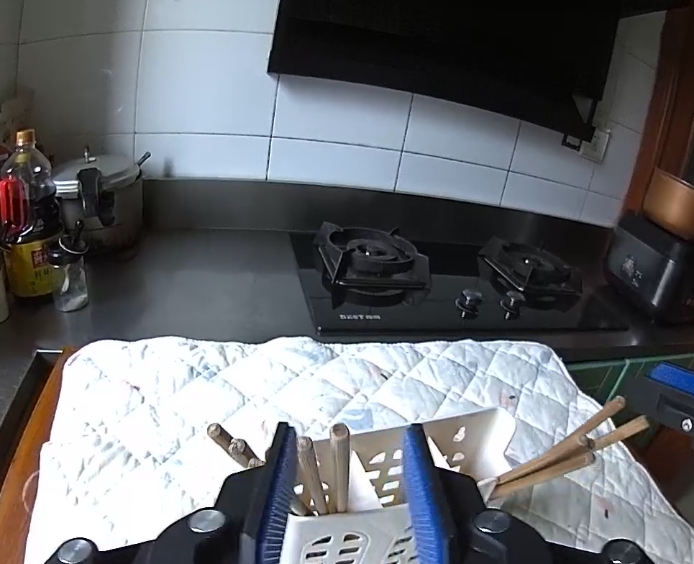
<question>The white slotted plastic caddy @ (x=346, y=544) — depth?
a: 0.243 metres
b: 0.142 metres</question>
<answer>a</answer>
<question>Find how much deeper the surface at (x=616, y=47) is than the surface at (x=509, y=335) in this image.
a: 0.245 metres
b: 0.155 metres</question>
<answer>a</answer>
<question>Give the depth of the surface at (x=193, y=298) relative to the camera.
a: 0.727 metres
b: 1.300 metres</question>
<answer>a</answer>
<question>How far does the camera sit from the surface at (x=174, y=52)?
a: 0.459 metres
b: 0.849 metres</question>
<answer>b</answer>
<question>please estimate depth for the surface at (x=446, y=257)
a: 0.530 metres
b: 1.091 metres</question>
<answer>b</answer>
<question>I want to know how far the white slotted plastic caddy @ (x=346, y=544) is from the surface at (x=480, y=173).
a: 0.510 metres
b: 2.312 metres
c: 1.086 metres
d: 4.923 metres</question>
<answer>c</answer>
